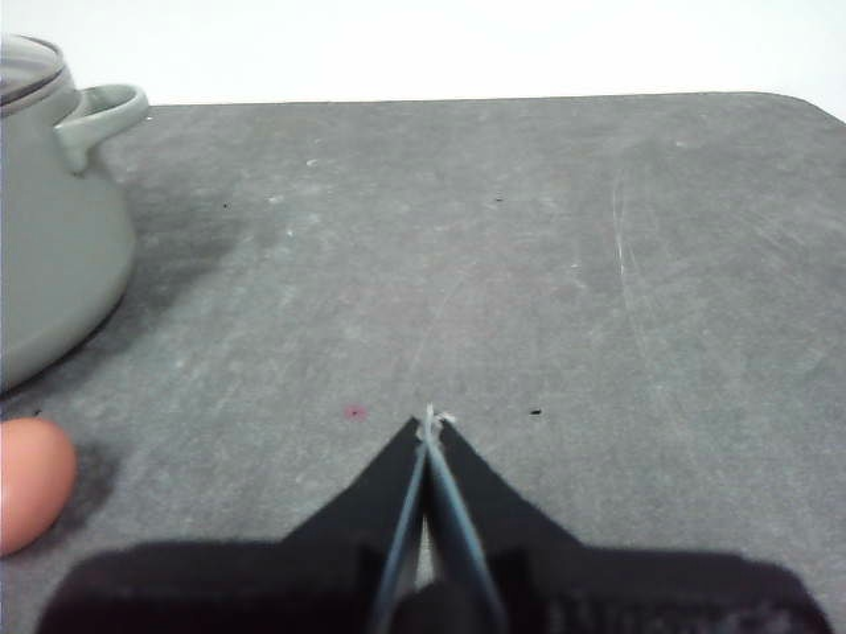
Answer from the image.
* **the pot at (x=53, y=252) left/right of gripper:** left
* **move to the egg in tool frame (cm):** 15.2 left; 6.9 down; 7.2 forward
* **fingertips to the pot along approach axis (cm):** 16.6
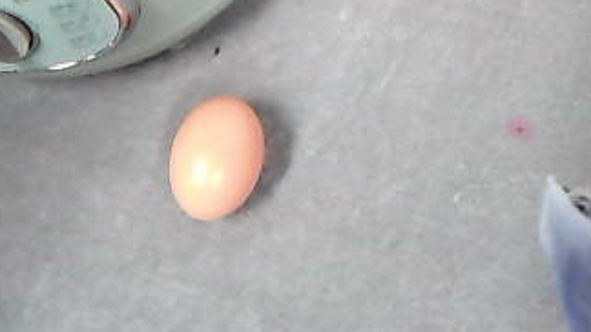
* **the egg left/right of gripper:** left
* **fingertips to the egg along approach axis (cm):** 20.8
